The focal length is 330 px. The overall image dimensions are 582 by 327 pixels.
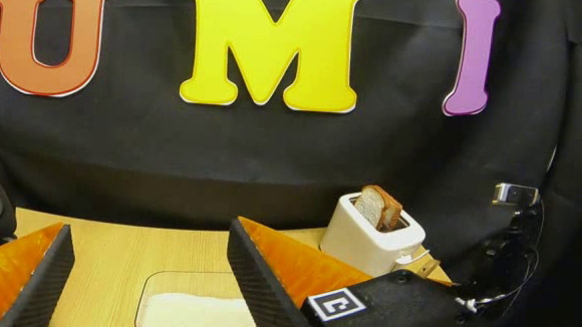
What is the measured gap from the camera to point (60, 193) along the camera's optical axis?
0.596m

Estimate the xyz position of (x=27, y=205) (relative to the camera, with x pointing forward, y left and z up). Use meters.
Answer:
(0.604, 0.638, -0.164)

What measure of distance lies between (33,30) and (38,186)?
0.428 m

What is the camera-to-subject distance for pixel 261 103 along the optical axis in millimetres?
568

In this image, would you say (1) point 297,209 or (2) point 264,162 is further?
(1) point 297,209

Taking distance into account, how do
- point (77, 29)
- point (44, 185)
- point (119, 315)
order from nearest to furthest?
point (119, 315), point (77, 29), point (44, 185)

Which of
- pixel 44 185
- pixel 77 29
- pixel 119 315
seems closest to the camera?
pixel 119 315

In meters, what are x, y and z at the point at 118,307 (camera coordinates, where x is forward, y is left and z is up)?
(0.436, 0.247, -0.295)

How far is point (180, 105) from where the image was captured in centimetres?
55.3

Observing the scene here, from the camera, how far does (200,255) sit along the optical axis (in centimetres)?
62.4

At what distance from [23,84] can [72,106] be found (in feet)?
0.467

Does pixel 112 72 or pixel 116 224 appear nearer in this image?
pixel 112 72

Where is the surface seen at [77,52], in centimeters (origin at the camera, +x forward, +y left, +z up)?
(48.5, 41.3, 24.5)

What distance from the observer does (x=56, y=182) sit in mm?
579

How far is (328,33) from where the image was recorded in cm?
52.0

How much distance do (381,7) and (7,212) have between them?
2.272 ft

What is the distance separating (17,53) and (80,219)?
48.1cm

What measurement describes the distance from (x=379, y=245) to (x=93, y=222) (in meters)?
0.600

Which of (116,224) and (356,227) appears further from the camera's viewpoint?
(116,224)

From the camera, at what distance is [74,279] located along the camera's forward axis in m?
0.454

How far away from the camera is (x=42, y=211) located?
62.0cm

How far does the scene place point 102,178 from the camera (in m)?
0.586

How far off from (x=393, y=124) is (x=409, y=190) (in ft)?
0.568
